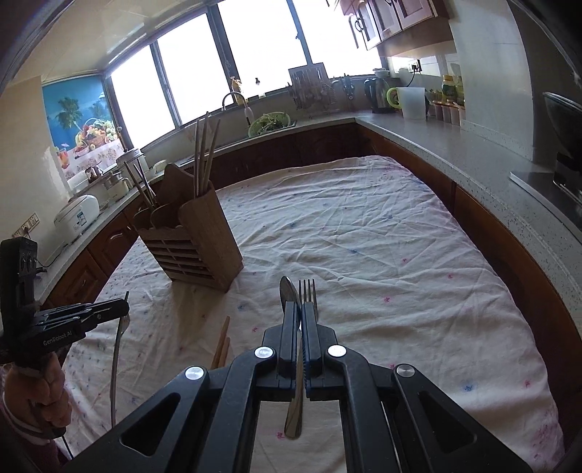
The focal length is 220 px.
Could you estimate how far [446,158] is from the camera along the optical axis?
37.4 cm

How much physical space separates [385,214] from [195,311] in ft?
1.107

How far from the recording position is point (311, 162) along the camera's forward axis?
124.7 centimetres

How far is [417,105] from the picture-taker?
0.703 meters

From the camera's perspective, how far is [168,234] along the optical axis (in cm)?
26.3

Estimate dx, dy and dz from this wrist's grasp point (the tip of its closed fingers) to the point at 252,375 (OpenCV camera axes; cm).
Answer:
(-1.6, 0.6, -6.4)

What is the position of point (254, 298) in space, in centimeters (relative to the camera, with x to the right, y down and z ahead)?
(-5.5, 6.4, 28.7)

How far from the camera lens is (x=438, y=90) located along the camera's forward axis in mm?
764

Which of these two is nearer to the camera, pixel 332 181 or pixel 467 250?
pixel 467 250

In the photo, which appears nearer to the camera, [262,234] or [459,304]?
[459,304]

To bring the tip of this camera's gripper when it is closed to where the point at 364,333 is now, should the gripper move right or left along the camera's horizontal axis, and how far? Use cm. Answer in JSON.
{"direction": "right", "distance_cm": 6.9}

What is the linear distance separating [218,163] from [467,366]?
4.688 feet

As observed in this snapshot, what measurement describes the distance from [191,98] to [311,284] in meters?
2.176

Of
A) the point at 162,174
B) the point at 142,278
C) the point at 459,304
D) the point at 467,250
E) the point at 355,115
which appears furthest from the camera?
the point at 162,174

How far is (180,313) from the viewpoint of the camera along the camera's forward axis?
0.963 ft

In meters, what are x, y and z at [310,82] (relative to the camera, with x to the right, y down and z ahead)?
(0.101, -1.156, 1.227)

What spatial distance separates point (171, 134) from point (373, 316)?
7.134 feet

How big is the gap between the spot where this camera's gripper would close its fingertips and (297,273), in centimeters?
17.3

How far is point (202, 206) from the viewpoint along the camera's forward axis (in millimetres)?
260

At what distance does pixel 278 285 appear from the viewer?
0.294 meters

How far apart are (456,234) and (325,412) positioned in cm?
29.3

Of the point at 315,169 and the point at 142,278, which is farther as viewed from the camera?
the point at 315,169

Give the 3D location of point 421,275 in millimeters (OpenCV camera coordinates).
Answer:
(151, 32, 239)

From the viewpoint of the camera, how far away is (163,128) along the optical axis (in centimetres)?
170.9

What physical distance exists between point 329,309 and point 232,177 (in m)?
1.262

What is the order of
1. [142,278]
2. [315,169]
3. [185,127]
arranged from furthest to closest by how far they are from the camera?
1. [185,127]
2. [315,169]
3. [142,278]

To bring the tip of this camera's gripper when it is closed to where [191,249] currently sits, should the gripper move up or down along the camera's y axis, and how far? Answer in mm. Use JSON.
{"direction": "up", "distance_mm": 37}
